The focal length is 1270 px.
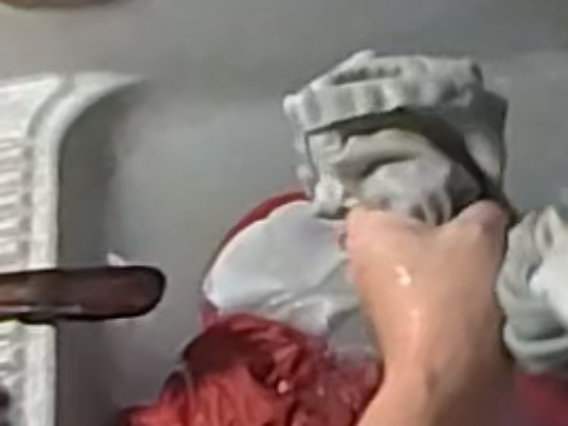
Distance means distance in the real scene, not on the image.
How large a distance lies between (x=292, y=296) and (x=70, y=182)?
0.15 m

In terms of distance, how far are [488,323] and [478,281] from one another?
1.8 centimetres

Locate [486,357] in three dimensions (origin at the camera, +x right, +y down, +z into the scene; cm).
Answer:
(8.0, 5.7, 50.0)

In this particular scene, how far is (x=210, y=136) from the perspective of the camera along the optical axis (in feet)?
2.71

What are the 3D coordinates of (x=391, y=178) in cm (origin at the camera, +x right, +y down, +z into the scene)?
(4.8, -1.5, 56.2)

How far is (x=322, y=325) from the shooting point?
2.410 ft

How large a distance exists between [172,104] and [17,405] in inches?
9.78

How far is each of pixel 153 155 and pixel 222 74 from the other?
74mm

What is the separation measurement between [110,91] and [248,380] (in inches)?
8.40

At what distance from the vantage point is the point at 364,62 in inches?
23.72

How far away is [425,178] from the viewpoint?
0.56 meters

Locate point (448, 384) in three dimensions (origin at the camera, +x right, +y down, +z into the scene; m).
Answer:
(0.063, 0.066, 0.483)

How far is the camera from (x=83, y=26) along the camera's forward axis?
30.83 inches

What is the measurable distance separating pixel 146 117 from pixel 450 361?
38.5 cm

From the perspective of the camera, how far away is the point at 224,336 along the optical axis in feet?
2.40

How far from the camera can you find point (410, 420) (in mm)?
475

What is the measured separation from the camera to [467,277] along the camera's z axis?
0.51 meters

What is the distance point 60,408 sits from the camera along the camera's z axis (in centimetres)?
64.1
